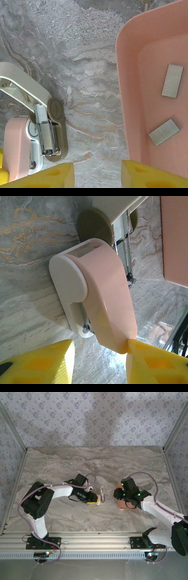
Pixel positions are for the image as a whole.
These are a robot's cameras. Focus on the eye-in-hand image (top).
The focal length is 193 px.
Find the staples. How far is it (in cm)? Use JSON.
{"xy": [172, 81], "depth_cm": 15.8}
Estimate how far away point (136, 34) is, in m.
0.153
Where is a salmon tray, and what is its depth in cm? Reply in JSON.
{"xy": [129, 77], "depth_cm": 15.1}
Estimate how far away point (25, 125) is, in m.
0.193
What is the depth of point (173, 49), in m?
0.164
